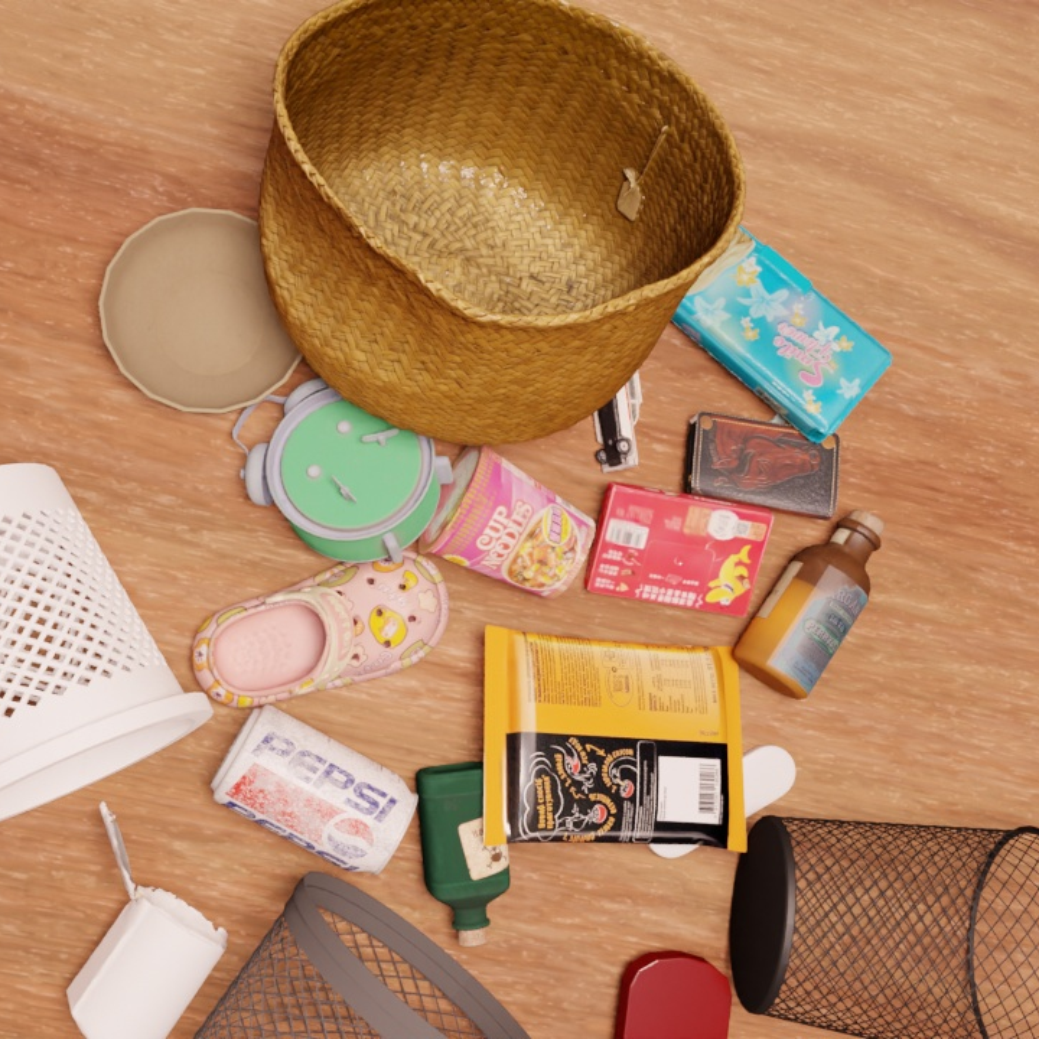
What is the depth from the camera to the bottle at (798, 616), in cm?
105.2
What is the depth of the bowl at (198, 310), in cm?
98.8
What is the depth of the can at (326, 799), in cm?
96.7
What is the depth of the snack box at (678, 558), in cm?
104.2
